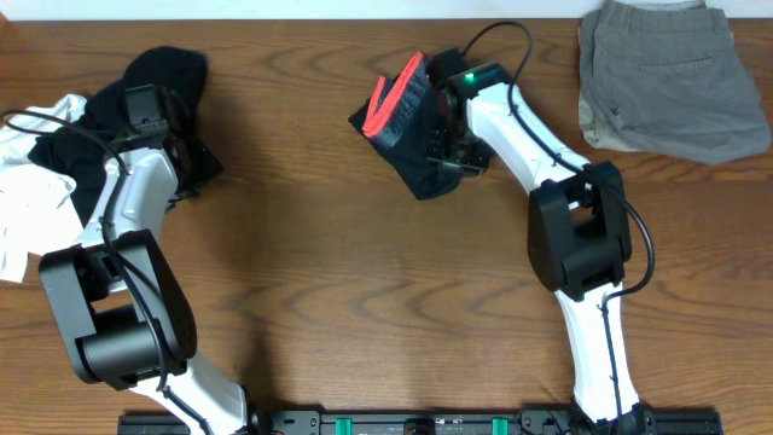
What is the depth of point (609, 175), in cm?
55.5
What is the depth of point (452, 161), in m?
0.86
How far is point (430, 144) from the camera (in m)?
0.87
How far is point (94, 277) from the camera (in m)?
0.49
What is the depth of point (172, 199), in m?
0.82
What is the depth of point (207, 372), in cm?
61.3
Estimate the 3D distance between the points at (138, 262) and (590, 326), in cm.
47.0
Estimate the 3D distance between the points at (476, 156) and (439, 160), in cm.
5.9
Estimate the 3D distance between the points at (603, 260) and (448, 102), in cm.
27.3
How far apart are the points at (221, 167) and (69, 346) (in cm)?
43.1
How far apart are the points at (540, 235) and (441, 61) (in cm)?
32.2
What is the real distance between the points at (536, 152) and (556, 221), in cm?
8.8
